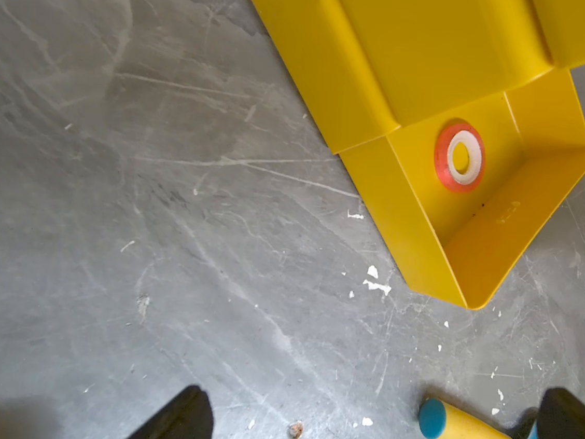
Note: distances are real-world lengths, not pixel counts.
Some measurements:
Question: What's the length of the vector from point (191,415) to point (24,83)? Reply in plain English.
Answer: approx 164 mm

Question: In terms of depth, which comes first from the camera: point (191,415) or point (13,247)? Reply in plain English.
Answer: Point (191,415) is closer.

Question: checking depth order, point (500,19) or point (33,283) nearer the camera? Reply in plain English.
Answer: Going with point (500,19).

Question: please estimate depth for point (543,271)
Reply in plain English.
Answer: It's roughly 305 mm from the lens.

